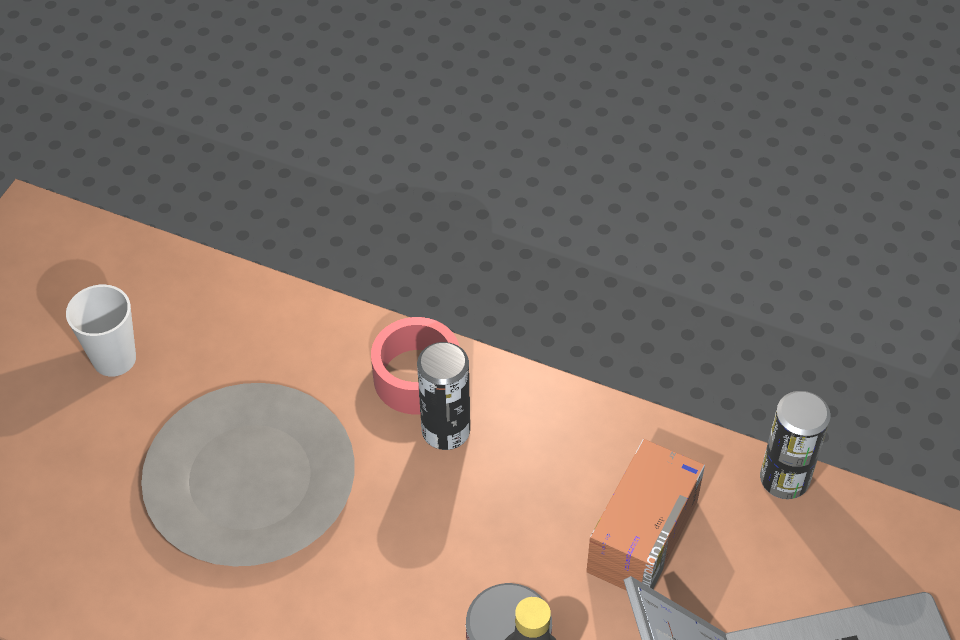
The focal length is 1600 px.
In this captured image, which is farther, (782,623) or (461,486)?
(461,486)

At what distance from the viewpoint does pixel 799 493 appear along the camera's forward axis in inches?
66.14

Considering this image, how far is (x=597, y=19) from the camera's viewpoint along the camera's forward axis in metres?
3.410

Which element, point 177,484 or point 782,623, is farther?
point 177,484

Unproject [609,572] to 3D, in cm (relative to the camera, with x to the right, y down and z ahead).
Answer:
(13.0, 25.4, 161.5)

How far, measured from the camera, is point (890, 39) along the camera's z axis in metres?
3.368

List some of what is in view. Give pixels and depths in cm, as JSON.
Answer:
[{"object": "box", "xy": [645, 516], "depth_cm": 159.2}]

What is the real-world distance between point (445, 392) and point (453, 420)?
5.6 centimetres

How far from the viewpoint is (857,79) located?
3.300 m

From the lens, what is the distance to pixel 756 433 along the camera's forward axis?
2.795 metres

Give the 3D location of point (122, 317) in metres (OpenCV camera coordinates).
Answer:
(-0.396, -0.003, 1.775)

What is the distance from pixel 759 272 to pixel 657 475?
144.9 centimetres

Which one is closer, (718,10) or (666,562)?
(666,562)

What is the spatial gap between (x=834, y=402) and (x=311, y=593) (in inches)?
57.08

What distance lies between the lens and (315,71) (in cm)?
332.4

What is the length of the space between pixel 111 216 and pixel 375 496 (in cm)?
51.0

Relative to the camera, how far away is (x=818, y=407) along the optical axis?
1.598m

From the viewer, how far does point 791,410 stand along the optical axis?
159.6 centimetres
